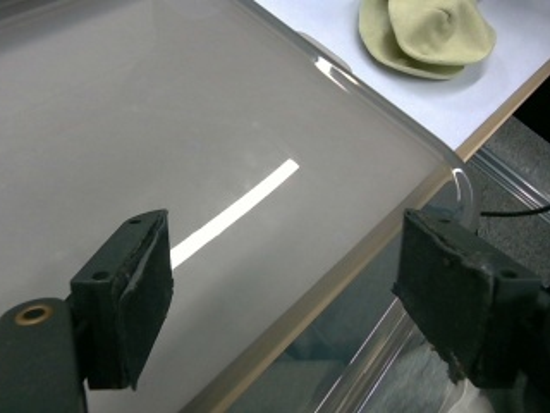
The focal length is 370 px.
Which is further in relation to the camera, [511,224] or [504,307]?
[511,224]

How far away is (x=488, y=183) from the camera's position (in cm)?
112.4

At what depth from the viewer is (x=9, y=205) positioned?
0.436 ft

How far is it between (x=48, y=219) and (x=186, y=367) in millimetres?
75

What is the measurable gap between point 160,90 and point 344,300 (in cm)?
12.8

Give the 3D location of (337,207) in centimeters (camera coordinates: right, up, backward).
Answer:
(2.8, 0.0, -16.8)

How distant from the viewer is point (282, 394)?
12.4cm

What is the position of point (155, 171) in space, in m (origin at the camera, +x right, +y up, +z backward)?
(-0.051, 0.015, -0.155)

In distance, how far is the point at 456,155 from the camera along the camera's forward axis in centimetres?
19.4

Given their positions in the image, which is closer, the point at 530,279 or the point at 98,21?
the point at 530,279

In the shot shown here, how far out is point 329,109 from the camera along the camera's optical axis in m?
0.20

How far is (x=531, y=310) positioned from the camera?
0.221 ft

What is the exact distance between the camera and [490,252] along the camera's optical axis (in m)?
0.08

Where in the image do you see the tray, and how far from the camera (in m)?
(107, 110), 0.165 m

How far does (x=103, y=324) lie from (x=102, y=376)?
1.0 cm

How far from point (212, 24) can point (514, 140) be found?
1.27 meters

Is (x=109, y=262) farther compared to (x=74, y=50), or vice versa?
(x=74, y=50)

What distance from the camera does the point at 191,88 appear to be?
183 mm
